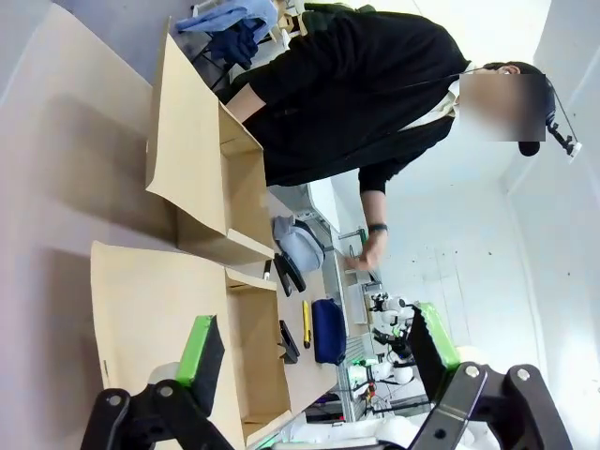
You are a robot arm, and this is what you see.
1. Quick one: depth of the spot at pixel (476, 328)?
3.234 m.
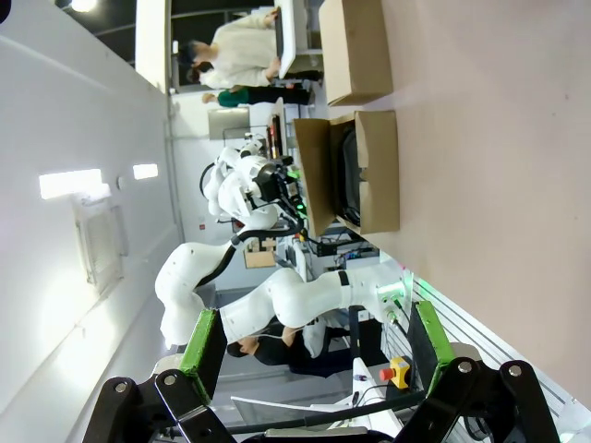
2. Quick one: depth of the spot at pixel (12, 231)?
1.493 m.
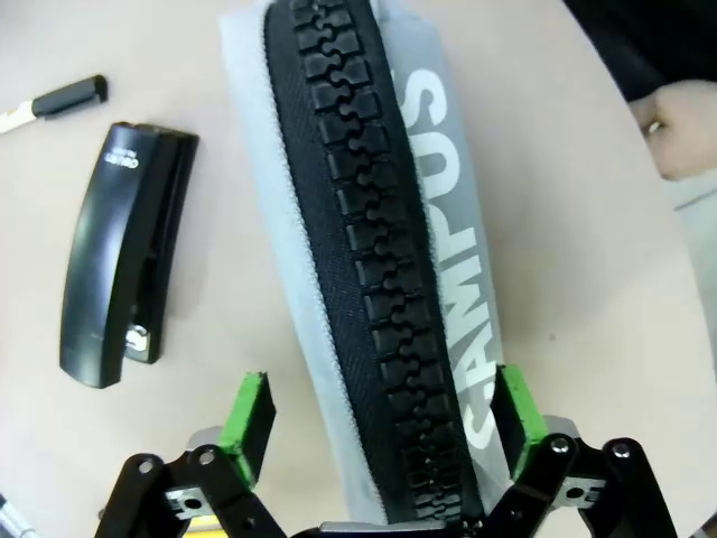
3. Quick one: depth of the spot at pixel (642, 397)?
0.192 m.
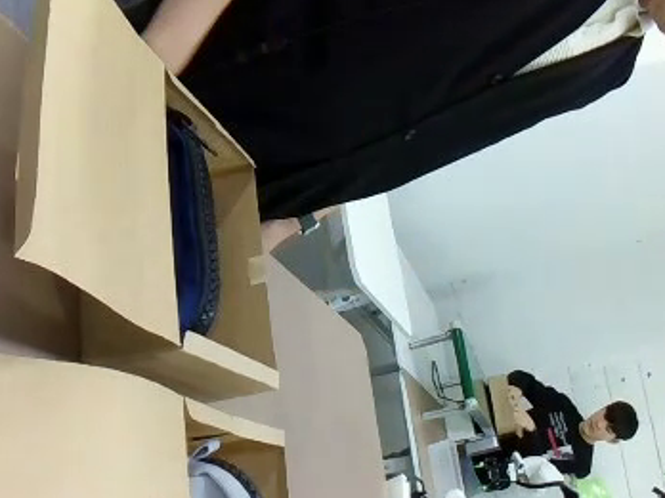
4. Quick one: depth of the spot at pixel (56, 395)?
0.327 m.
